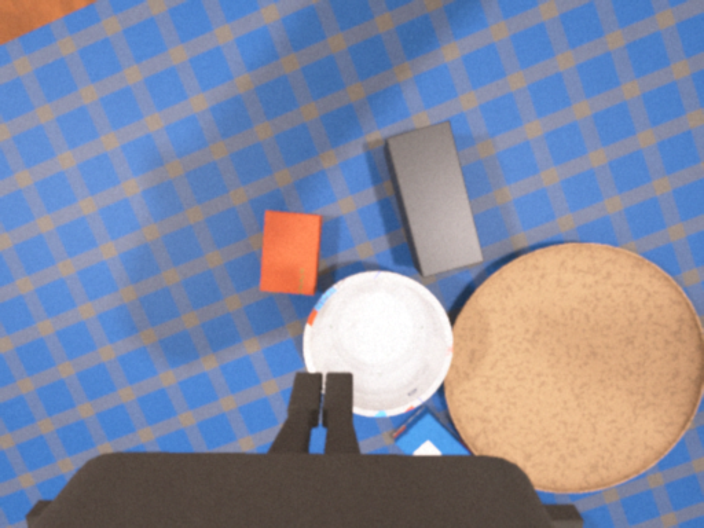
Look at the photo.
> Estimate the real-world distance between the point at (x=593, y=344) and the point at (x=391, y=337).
17.4 cm
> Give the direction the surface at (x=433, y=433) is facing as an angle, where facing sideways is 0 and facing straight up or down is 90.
89 deg
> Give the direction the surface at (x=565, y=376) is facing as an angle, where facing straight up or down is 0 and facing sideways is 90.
0 deg
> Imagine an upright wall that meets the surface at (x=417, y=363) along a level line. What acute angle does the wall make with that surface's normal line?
61 deg
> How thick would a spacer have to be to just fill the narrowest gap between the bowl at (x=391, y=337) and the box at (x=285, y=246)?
1.2 cm
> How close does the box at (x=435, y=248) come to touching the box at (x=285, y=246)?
6.3 cm
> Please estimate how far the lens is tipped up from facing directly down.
7 deg
